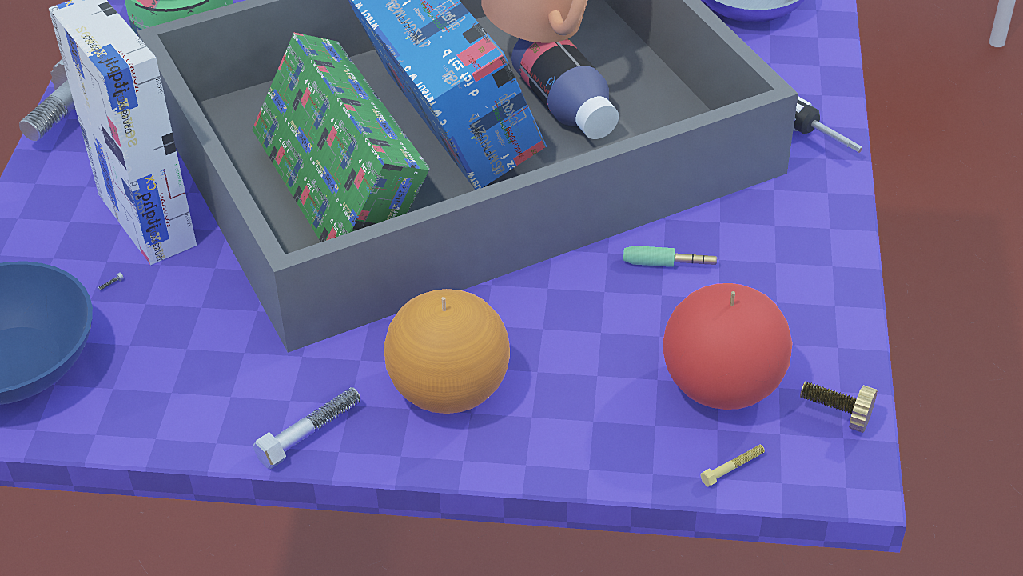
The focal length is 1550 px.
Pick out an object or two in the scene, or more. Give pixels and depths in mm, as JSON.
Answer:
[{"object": "box", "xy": [336, 141], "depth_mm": 1081}]

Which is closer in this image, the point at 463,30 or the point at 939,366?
the point at 463,30

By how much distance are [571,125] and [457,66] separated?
0.137 m

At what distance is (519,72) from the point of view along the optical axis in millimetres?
1226

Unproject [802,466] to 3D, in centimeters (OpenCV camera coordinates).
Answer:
(18.1, 11.1, 96.5)

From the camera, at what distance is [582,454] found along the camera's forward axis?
0.974 meters

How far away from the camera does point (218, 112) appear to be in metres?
1.225

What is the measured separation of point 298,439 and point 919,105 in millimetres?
1991

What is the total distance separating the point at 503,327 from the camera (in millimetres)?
982

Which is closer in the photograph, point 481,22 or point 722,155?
point 722,155

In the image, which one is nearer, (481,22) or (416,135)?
(416,135)

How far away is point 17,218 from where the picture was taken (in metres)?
1.144

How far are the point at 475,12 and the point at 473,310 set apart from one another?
418mm

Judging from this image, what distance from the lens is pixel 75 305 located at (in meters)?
1.041

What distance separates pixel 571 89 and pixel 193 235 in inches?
11.86

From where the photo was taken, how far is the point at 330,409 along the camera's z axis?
98.6cm

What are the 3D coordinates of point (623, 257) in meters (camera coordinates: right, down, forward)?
(0.079, -0.022, 1.091)

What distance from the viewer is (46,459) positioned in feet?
3.210
